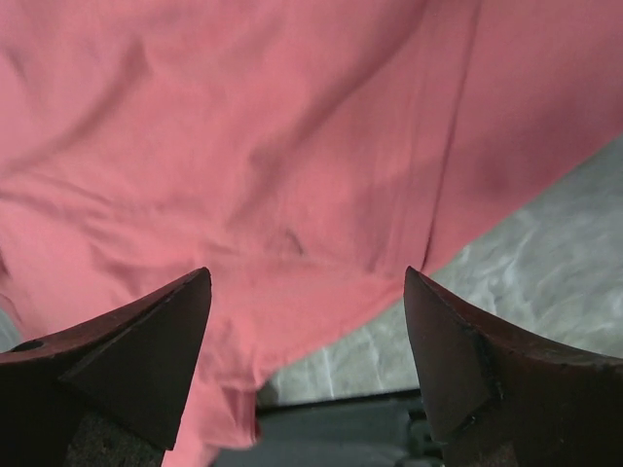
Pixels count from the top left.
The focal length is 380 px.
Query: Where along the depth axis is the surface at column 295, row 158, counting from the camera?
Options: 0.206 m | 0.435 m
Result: 0.206 m
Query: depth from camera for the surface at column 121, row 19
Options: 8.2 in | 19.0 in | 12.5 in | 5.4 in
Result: 8.2 in
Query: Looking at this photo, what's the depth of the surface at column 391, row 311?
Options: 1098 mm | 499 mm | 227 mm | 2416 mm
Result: 227 mm
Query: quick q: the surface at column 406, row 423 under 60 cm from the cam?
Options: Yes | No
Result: Yes
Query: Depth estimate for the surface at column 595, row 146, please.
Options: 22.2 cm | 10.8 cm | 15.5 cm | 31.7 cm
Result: 15.5 cm
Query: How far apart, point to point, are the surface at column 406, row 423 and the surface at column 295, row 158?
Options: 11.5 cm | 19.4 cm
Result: 19.4 cm
